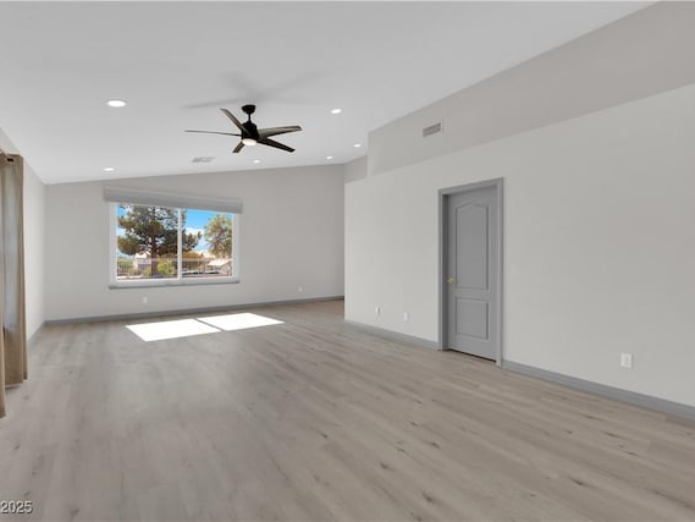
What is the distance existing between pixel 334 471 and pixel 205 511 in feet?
2.37

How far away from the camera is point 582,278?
369 centimetres

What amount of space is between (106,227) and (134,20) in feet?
20.1

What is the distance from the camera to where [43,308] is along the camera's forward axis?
6885mm

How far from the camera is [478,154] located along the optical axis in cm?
470

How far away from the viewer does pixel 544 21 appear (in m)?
3.57

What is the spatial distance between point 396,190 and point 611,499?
460 cm

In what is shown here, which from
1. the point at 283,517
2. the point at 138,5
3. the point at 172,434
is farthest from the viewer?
the point at 172,434

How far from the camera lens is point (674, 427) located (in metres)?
2.84

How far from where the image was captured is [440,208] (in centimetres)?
520

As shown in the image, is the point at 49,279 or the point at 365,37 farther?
the point at 49,279

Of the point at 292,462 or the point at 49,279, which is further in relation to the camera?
the point at 49,279

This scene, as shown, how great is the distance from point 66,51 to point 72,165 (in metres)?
3.82

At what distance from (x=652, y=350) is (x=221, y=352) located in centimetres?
468

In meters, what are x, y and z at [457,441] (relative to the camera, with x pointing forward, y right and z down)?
(2.65, 0.76, 1.25)

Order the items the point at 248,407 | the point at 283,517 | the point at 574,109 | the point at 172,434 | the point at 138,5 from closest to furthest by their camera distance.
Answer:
the point at 283,517, the point at 138,5, the point at 172,434, the point at 248,407, the point at 574,109

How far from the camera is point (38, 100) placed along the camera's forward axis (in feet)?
11.2

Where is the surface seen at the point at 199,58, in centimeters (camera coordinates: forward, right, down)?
(315, -120, -165)

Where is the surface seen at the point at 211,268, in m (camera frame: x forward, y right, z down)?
(8.99, -3.14, 0.17)

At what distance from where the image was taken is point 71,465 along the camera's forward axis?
2383 millimetres

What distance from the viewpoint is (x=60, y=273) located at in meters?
7.14

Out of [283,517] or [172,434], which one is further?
[172,434]

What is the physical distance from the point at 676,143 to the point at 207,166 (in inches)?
284
